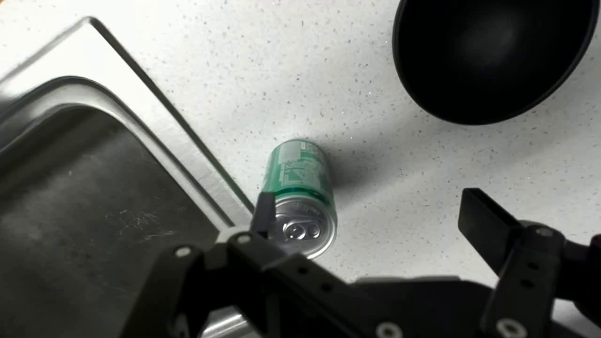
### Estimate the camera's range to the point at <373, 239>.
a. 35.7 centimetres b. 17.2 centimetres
a

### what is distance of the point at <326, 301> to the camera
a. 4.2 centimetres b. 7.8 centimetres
b

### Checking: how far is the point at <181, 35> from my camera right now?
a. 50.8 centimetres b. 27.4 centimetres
b

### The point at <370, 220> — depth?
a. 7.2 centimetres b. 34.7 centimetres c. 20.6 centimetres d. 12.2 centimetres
b

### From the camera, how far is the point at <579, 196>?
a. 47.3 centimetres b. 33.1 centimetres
b

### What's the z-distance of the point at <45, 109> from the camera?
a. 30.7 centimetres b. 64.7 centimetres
a

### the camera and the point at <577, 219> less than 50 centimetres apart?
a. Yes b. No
a

